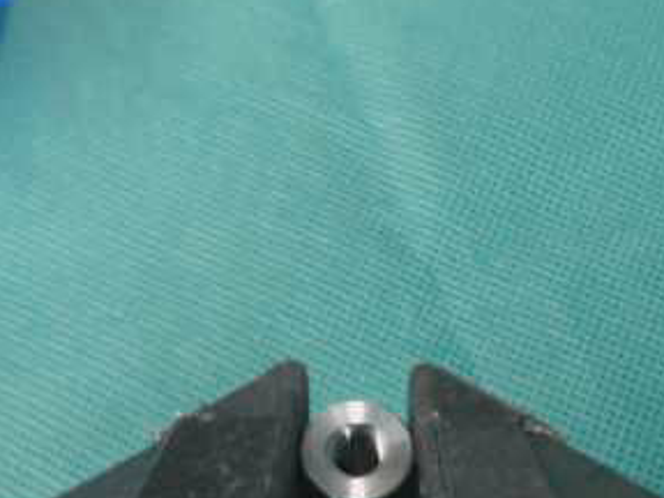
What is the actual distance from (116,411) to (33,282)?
25mm

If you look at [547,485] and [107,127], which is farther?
[107,127]

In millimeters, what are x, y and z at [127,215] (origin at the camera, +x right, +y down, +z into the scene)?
(-31, -5, 226)

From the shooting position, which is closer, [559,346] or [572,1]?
[559,346]

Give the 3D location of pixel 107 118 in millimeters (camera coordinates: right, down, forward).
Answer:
(-35, -20, 236)

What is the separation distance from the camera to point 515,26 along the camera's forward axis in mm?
244

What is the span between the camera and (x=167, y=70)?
24.1 cm

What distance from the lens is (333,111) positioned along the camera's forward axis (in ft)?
0.773

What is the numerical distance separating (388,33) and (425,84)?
12 mm

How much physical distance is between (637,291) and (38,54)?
10.2 cm

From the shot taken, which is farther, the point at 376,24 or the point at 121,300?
the point at 376,24

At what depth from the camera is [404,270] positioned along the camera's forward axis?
219 millimetres

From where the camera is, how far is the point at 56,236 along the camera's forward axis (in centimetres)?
22.4

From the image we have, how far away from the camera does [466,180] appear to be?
8.97 inches

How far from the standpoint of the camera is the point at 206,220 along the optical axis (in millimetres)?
225

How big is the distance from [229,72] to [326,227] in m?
0.033

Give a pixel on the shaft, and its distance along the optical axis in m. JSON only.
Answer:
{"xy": [358, 455], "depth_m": 0.143}

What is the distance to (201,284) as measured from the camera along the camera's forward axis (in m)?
0.219
